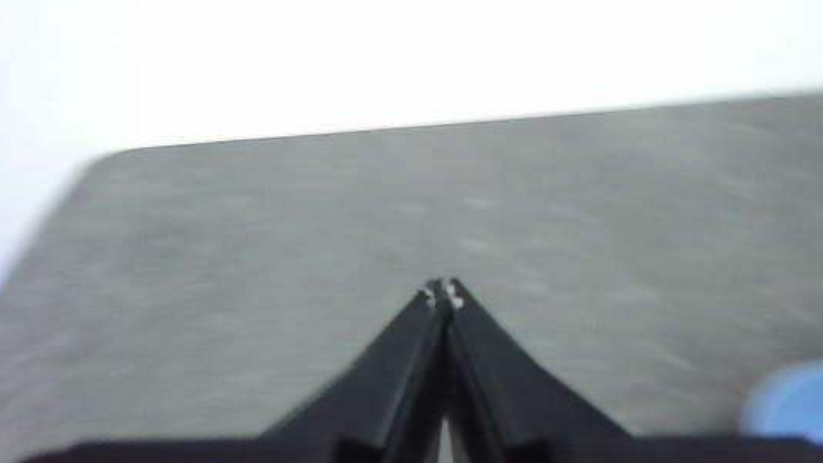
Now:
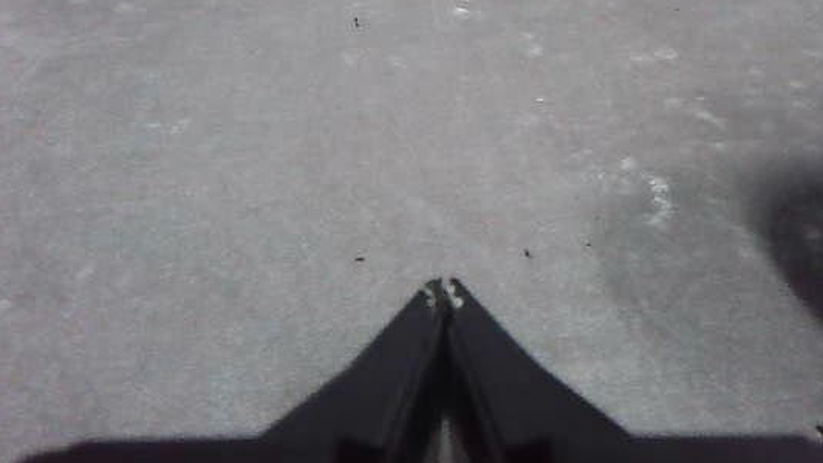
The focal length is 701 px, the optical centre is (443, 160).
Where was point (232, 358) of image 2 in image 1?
out of view
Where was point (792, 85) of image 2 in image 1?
[741, 322]
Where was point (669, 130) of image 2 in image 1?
[639, 373]
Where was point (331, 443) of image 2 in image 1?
on the gripper
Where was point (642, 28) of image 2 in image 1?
[620, 260]
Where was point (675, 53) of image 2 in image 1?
[646, 287]
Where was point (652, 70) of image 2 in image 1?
[627, 307]
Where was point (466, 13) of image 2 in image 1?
[476, 245]
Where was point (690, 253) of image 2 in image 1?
out of view
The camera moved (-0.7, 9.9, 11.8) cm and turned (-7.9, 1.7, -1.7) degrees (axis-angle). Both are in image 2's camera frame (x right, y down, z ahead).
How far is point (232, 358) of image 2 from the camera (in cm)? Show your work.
In image 1: out of view, so can't triangulate
Estimated depth ≈ 26.2 cm
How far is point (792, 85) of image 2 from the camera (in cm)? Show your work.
In image 1: (741, 322)
Lens distortion: small
Without the rotation = (741, 322) rotated by (7.9, -1.7, 1.7) degrees = (707, 230)
Shift in y = 230 - 85 = 145 px
Pixels from centre = 230 - 160 = 70 px
Depth = (focal length * move down - pixels from centre * move ahead) / shift = (701 * 9.9 - 70 * 11.8) / 145 = (6939.9 - 826) / 145 = 6113.9 / 145 = 42.2 cm
